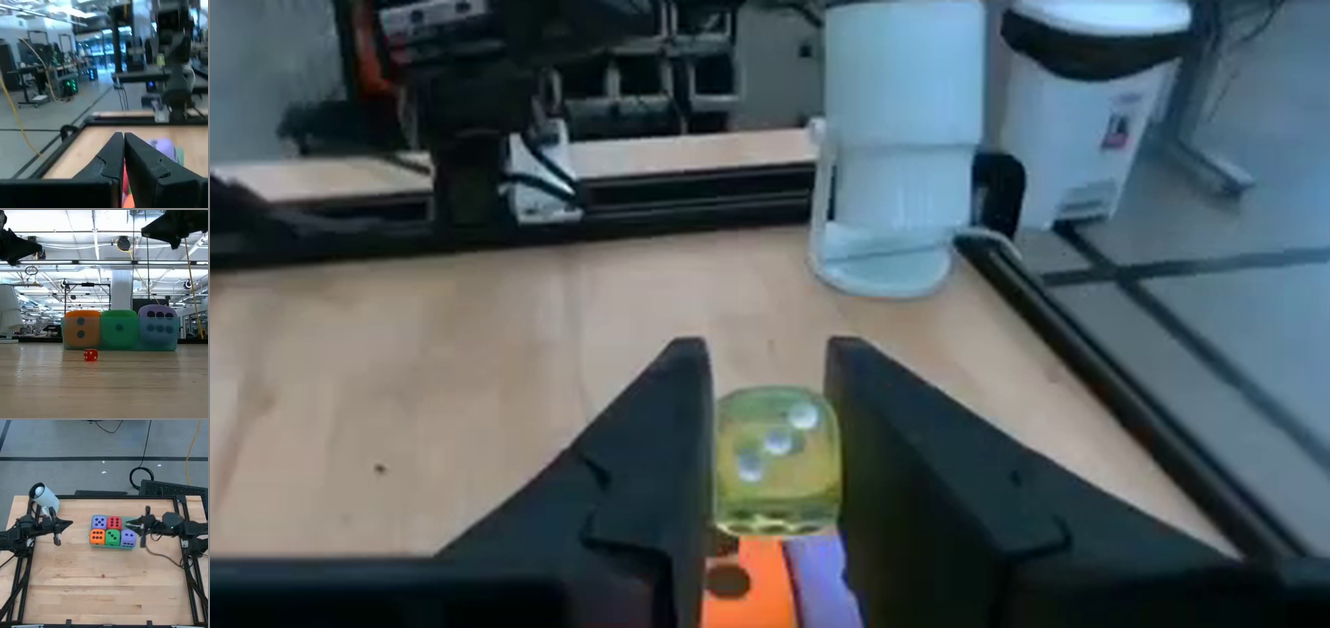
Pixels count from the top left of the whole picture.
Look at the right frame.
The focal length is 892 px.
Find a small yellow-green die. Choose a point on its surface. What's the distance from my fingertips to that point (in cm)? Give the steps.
Where the fingertips would meet: pixel (765, 381), depth ≈ 10.9 cm
Small yellow-green die: pixel (774, 462), depth ≈ 9.7 cm
Forward = object depth − fingertip depth = 9.7 − 10.9 = -1.2 cm
Right of the fingertips ≈ 0.0 cm
Down from the fingertips ≈ 0.7 cm
Straight-line distance = √(forward² + right² + down²) = √((-1.2)² + 0.0² + 0.7²) = 1.4 cm
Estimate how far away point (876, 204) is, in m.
0.586
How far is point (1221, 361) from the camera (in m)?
1.853
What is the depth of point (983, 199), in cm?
70.0
